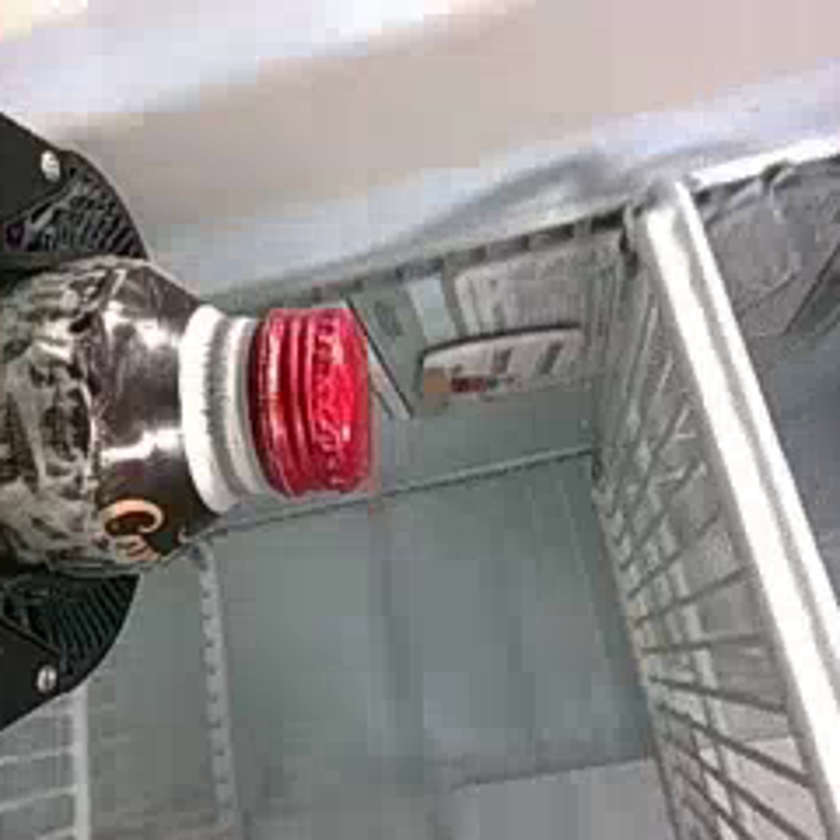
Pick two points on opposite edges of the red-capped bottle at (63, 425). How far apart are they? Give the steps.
Physical size ≈ 5.6 cm
Endpoints: (61, 268), (66, 569)
Size in the image = √((66 - 61)² + (569 - 268)²) = 301 px
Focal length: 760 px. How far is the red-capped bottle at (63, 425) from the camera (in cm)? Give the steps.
Distance = focal length × physical size / size in the image = 760 × 5.6 / 301 = 14.1 cm
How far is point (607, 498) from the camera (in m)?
0.48
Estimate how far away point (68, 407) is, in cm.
12.9
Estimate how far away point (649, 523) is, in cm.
35.4
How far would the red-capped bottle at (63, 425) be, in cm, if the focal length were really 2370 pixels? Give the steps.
Distance = focal length × physical size / size in the image = 2370 × 5.6 / 301 = 44.1 cm
